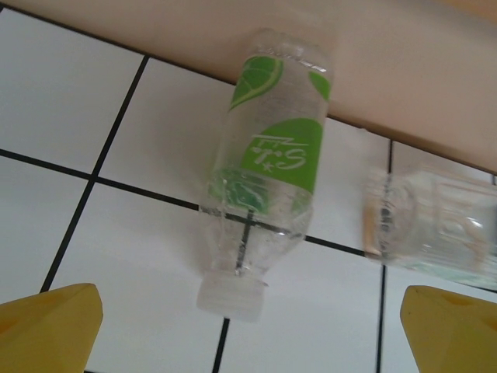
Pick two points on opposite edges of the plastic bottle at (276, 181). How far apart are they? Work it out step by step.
Physical span ≈ 5.1 cm
Endpoints: (215, 163), (312, 192)
Apparent span = √((312 − 215)² + (192 − 163)²) = 101 px
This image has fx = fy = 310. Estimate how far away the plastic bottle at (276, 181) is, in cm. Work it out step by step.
Distance from the camera = focal length × physical span ÷ apparent span = 310 × 5.1 ÷ 101 = 15.7 cm
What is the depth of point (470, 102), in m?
0.205
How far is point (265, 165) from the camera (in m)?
0.149
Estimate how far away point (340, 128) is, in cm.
23.8
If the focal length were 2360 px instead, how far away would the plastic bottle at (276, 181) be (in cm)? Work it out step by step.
Distance from the camera = focal length × physical span ÷ apparent span = 2360 × 5.1 ÷ 101 = 119.2 cm
